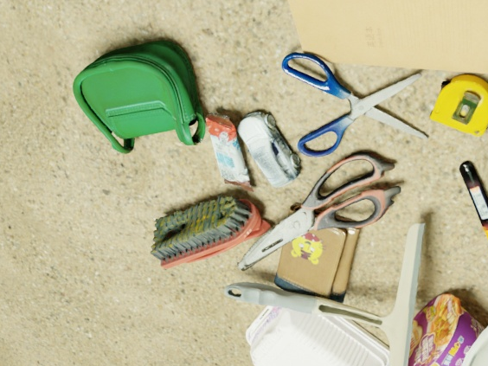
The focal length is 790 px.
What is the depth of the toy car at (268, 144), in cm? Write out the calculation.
Edge pixels: (247, 113), (290, 182)
Actual span across the line of sight ≈ 9.0 cm
Span in pixels = √((290 - 247)² + (182 - 113)²) = 81 px
Distance from the camera = focal length · actual span / span in pixels = 790 · 9.0 / 81 = 87.8 cm
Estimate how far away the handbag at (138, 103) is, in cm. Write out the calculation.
Edge pixels: (77, 102), (195, 76)
Actual span across the line of sight ≈ 13.4 cm
Span in pixels = √((195 - 77)² + (102 - 76)²) = 121 px
Distance from the camera = focal length · actual span / span in pixels = 790 · 13.4 / 121 = 87.5 cm
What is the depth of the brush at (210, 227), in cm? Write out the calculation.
Edge pixels: (151, 251), (259, 210)
Actual span across the line of sight ≈ 14.0 cm
Span in pixels = √((259 - 151)² + (251 - 210)²) = 116 px
Distance from the camera = focal length · actual span / span in pixels = 790 · 14.0 / 116 = 95.3 cm
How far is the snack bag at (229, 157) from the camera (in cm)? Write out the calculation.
Edge pixels: (217, 114), (239, 186)
Actual span across the line of sight ≈ 8.5 cm
Span in pixels = √((239 - 217)² + (186 - 114)²) = 75 px
Distance from the camera = focal length · actual span / span in pixels = 790 · 8.5 / 75 = 89.5 cm
